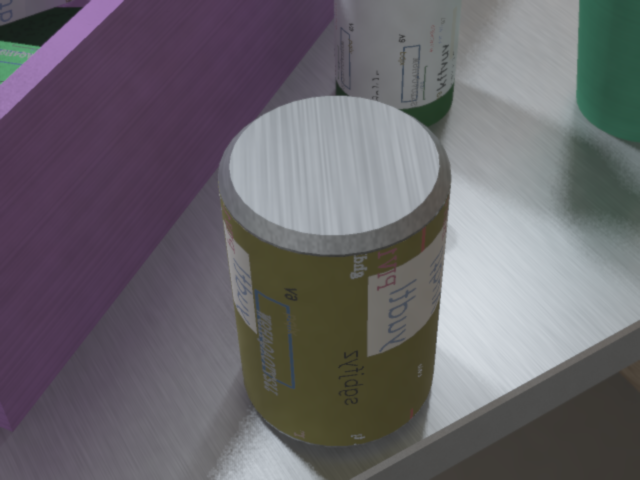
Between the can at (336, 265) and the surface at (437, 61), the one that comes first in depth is the can at (336, 265).
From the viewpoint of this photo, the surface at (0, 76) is 0.409 m away.
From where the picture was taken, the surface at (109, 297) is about 0.428 m away.
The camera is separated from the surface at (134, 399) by 0.397 m.
